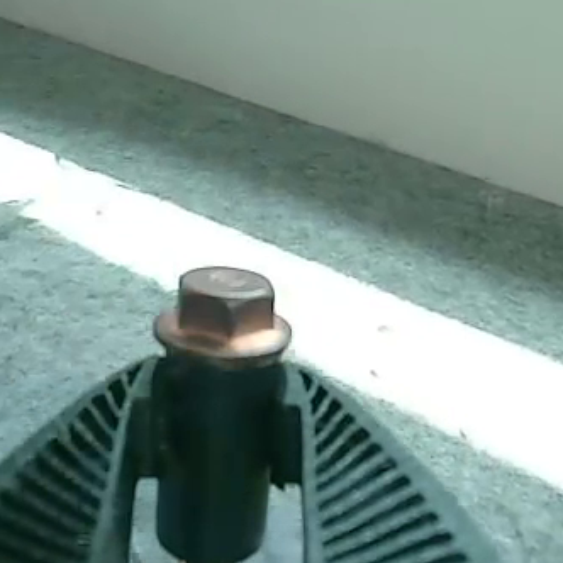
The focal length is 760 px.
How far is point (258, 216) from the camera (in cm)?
41.1
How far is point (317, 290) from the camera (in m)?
0.361
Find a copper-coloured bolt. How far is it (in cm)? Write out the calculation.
Position in the image: (224, 323)
Opposite edges: (178, 302), (291, 333)
Apparent size = √((291 - 178)² + (333 - 302)²) = 117 px
Physical size ≈ 1.8 cm
Depth = focal length × physical size / apparent size = 760 × 1.8 / 117 = 11.7 cm
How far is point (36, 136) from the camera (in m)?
0.458
